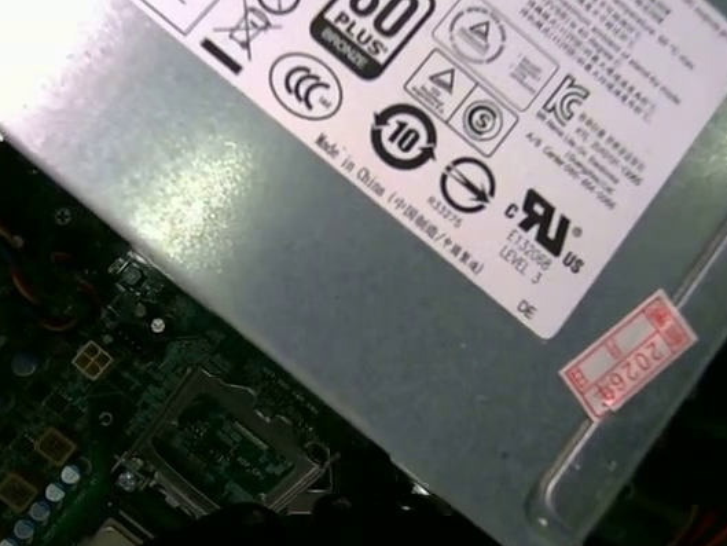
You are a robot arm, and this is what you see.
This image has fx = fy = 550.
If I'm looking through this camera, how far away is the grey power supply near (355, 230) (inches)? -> About 2.2 inches
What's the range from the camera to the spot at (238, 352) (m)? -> About 0.189 metres
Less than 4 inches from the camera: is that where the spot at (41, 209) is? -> No
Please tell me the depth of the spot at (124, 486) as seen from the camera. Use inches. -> About 7.0 inches
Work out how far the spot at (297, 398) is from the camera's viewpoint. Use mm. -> About 191 millimetres
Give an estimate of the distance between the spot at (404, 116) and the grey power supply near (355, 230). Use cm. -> About 1.3 centimetres
